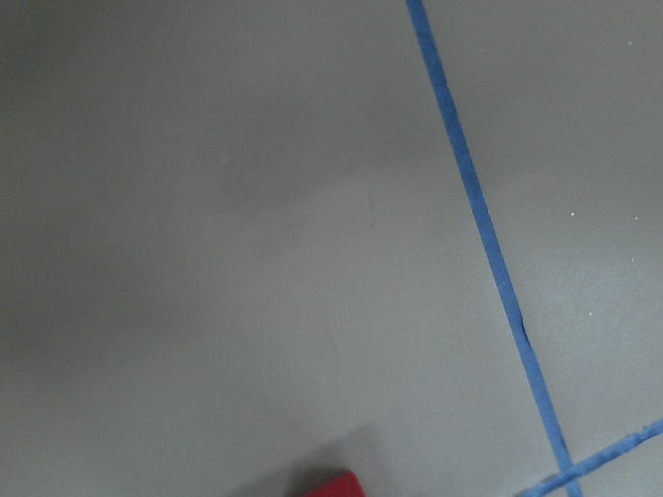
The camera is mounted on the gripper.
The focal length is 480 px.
The depth of the surface at 444,362 is 11.8 inches.
From the lens, the surface at 367,310 is about 11.5 inches away.
The surface at 159,256 appears at a camera distance of 10.6 inches.
The depth of the surface at 46,315 is 10.2 inches.
Measured from the camera, the closer of the surface at 154,279 and the surface at 656,95 is the surface at 154,279.
Seen from the camera, the surface at 255,72 lies at a depth of 10.8 inches.
